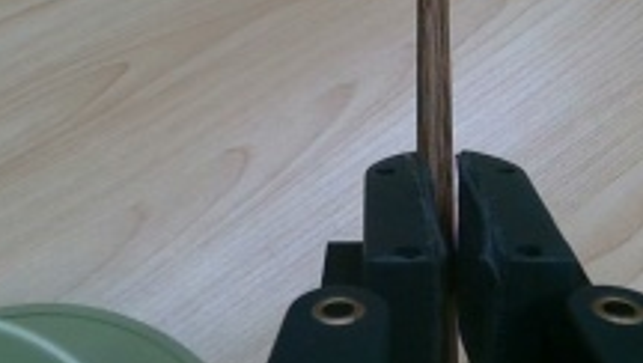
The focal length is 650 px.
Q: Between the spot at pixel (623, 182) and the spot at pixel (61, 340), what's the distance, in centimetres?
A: 20.2
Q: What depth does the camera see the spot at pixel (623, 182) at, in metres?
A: 0.232
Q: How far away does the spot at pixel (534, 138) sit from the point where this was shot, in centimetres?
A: 24.2
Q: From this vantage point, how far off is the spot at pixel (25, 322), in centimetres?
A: 21.7
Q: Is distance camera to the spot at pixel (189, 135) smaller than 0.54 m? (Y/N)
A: Y
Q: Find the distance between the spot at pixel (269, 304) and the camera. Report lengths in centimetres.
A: 21.9
